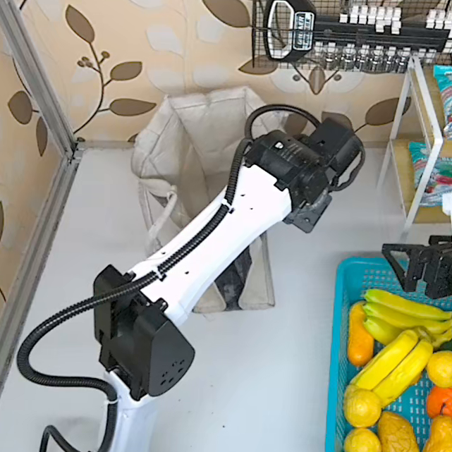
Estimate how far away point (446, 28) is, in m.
0.844
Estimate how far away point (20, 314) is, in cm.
98.1
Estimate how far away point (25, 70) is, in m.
1.070
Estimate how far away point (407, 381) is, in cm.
79.7
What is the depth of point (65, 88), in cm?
114.6
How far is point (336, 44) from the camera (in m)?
0.871
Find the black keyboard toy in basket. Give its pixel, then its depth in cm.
(364, 34), 84.5 cm
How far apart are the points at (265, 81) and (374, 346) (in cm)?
59.6
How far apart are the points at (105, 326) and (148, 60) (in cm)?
70.8
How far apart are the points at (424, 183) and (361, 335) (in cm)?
27.9
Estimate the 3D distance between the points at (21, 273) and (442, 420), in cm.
84.9
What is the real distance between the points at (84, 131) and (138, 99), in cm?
18.5
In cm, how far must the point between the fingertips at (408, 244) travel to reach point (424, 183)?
10.5
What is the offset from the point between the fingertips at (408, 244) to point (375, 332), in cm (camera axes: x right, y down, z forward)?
-3.3, 15.5, 9.4
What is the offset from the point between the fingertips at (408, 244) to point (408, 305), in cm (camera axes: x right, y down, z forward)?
3.4, 12.1, 14.2
